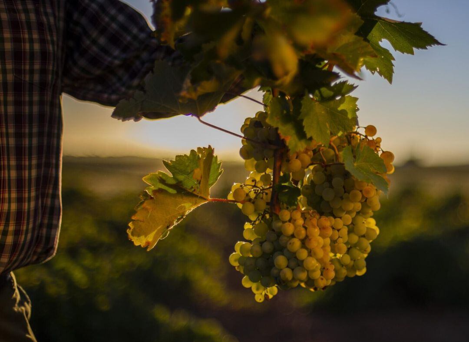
Depth of the yellowing leaf near (173, 195) from the viewer? Answer: roughly 777 millimetres
Depth of the vine stem near (237, 135) from the viewer? Answer: roughly 736 millimetres
Depth of the vine leaf near (170, 95) from the viewer? Answer: roughly 713 millimetres
